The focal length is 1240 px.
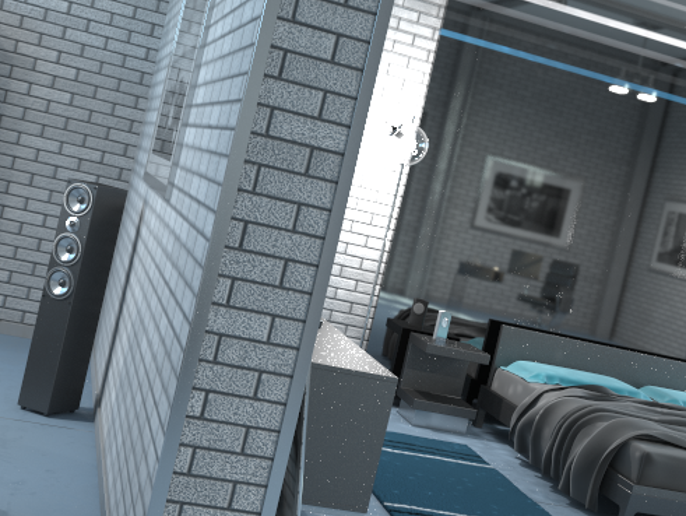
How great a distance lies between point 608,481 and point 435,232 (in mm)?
2361

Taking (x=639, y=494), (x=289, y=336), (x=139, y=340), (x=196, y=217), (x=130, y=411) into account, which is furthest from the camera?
(x=639, y=494)

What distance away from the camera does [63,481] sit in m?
4.69

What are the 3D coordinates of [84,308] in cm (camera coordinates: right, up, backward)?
(-114, -22, -568)

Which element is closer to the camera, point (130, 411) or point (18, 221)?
point (130, 411)

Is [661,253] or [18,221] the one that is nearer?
[18,221]

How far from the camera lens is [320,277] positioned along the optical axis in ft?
10.3

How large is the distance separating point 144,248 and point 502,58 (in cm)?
333

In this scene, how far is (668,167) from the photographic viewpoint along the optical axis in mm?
8008

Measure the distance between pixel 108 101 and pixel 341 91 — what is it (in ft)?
14.8

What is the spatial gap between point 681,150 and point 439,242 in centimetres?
176

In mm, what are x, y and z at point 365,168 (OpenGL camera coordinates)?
(143, 557, -7752)

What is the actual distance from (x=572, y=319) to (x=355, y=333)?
1.42 meters

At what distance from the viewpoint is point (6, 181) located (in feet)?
24.1

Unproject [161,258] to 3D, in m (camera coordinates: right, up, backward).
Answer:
(-0.62, 0.00, -4.35)

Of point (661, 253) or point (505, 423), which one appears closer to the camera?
point (505, 423)

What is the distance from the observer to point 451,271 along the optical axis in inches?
306

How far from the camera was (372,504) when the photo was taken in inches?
209

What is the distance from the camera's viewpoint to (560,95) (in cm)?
781

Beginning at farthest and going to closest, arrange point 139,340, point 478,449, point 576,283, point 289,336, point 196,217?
point 576,283
point 478,449
point 139,340
point 196,217
point 289,336

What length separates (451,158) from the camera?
770cm

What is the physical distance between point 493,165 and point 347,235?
1.02m

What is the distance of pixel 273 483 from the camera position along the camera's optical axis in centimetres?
318
